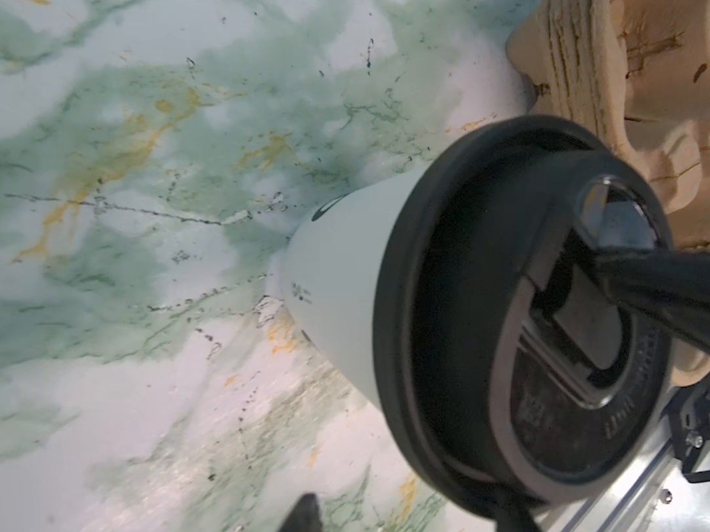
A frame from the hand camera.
- Distance (the spot at (504, 496), the lid @ (436, 307)): 4 cm
- sensor-to-lid @ (436, 307) distance: 9 cm
- the spot at (104, 515) range from camera: 16 cm
- Distance (the spot at (146, 163), the spot at (503, 326)): 13 cm
